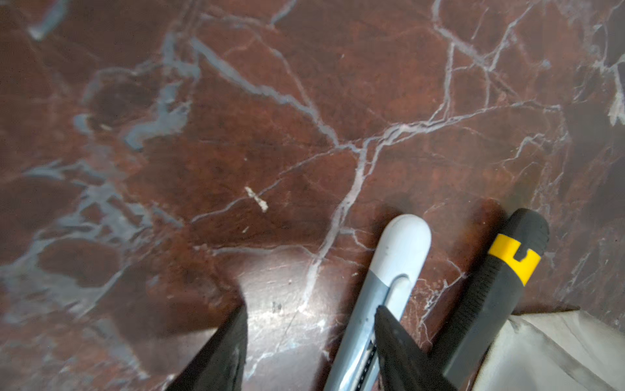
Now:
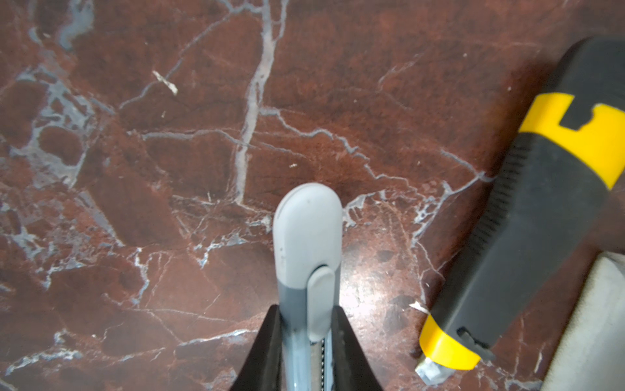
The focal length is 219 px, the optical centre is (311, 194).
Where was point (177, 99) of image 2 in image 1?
[264, 216]
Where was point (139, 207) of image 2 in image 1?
[185, 328]
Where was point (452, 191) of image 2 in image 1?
[447, 285]
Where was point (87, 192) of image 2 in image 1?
[110, 318]
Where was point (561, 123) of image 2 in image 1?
[513, 257]
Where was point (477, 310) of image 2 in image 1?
[456, 370]
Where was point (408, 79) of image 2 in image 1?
[439, 214]
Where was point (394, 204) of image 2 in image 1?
[415, 297]
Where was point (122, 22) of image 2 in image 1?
[224, 134]
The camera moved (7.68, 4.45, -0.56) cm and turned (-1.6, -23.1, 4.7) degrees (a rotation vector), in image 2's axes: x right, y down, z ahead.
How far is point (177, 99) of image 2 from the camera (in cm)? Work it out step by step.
Match in image 1: (264, 216)
Lens distortion: small
With the camera's turn undone = (264, 216) rotated by (1.6, 23.1, -4.7) degrees = (355, 210)
Parallax in x = 355 - 177 = 178 px
Pixels from centre = 355 - 311 = 44 px
Depth = (focal length · move right - pixels from centre · move ahead) / parallax = (219 · 7.68 - 44 · (-0.56)) / 178 = (1681.92 - (-24.64)) / 178 = 1706.56 / 178 = 9.6 cm
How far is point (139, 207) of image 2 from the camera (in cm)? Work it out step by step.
Match in image 1: (185, 328)
Lens distortion: small, but non-square pixels can throw off triangulation
Depth ≈ 10.7 cm
